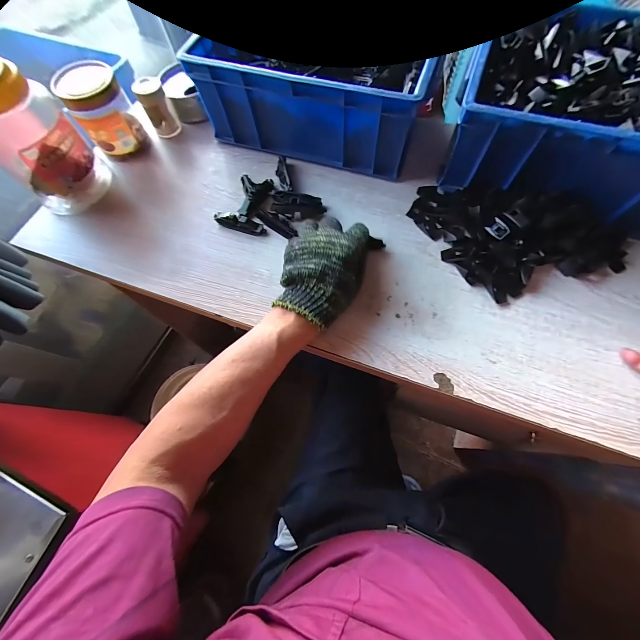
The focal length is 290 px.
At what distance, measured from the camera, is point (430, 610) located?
0.780 feet

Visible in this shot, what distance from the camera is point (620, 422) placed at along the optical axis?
0.328m

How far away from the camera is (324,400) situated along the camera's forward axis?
0.645 meters

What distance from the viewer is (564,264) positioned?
389 mm

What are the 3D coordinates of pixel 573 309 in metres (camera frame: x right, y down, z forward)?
(0.322, -0.013, 0.372)

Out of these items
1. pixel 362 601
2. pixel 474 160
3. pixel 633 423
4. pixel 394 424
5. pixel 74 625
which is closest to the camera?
pixel 74 625

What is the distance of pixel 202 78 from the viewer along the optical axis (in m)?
0.416

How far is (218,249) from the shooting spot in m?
0.439

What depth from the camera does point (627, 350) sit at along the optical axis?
34.1 centimetres

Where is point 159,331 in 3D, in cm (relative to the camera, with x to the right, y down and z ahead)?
(-60.0, 4.3, 109.7)

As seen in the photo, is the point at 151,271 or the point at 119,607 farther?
the point at 151,271

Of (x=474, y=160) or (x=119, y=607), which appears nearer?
(x=119, y=607)

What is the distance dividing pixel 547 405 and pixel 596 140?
0.988 ft

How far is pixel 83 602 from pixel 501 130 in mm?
565

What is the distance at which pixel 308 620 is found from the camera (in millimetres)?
225

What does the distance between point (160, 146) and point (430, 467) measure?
1146 mm

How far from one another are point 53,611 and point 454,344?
0.404 meters

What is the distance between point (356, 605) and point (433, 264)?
37.6cm

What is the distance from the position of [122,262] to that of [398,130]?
452 millimetres

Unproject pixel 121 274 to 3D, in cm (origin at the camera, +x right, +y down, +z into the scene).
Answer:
(-29.0, -6.7, 43.0)

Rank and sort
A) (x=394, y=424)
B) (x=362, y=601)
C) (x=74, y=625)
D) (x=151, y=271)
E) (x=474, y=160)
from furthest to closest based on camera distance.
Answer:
(x=394, y=424)
(x=151, y=271)
(x=474, y=160)
(x=362, y=601)
(x=74, y=625)

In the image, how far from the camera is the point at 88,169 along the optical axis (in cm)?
45.9

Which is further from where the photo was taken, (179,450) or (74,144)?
(74,144)
